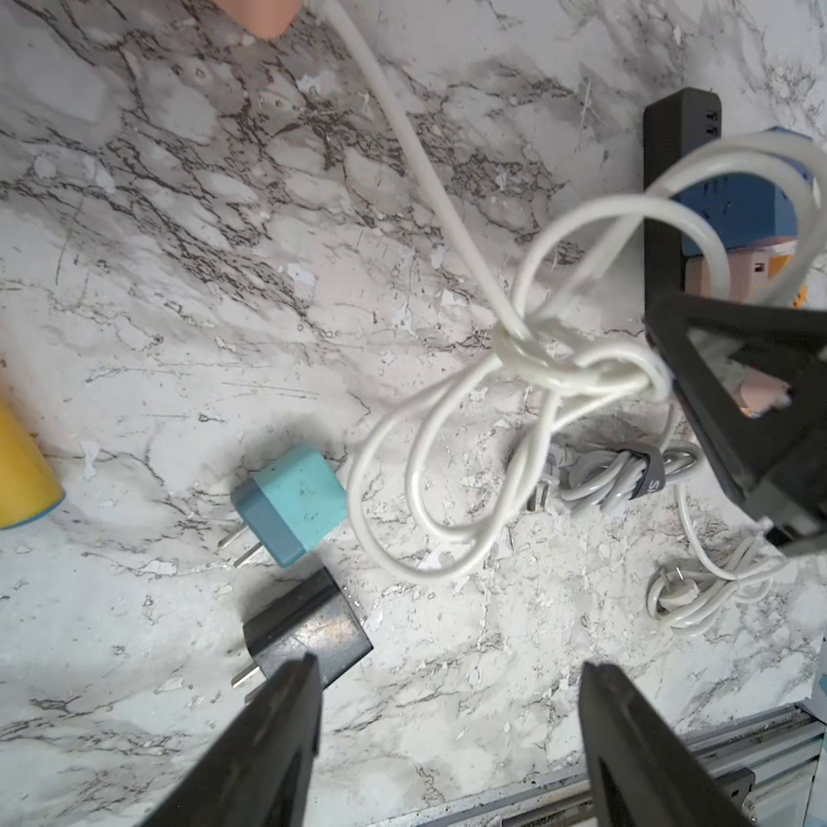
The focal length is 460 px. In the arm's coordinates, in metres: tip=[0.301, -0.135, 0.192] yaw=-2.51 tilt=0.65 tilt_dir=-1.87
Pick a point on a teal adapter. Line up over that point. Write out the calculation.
Teal adapter: pixel (292, 503)
Where the gripper would land: (281, 505)
Error right in the picture ≈ 0.004 m
Error up in the picture ≈ 0.001 m
Picture right, in the arm's axes = (cos(yaw), sin(yaw)) = (cos(-2.51), sin(-2.51)) = (-0.807, -0.590)
Picture up, in the arm's axes = (-sin(yaw), cos(yaw)) = (0.590, -0.807)
Move = error right · picture right + error up · picture up = 0.004 · (-0.807, -0.590) + 0.001 · (0.590, -0.807) = (-0.003, -0.003) m
New position = tip + move = (0.301, -0.135) + (-0.003, -0.003) = (0.298, -0.138) m
Length of the move = √((-0.003)² + (-0.003)²) = 0.004 m
Lined up before moving (within 0.02 m)? 0.004 < 0.02, so yes
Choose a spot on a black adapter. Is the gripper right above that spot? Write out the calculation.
Black adapter: pixel (310, 637)
Where the gripper would land: (281, 505)
Error right in the picture ≈ 0.012 m
Error up in the picture ≈ -0.067 m
Picture right, in the arm's axes = (cos(yaw), sin(yaw)) = (cos(-2.51), sin(-2.51)) = (-0.807, -0.590)
Picture up, in the arm's axes = (-sin(yaw), cos(yaw)) = (0.590, -0.807)
Move = error right · picture right + error up · picture up = 0.012 · (-0.807, -0.590) + (-0.067) · (0.590, -0.807) = (-0.049, 0.047) m
New position = tip + move = (0.301, -0.135) + (-0.049, 0.047) = (0.252, -0.088) m
Length of the move = √((-0.049)² + 0.047²) = 0.068 m
Lined up (within 0.02 m)? 0.068 ≥ 0.02, so no
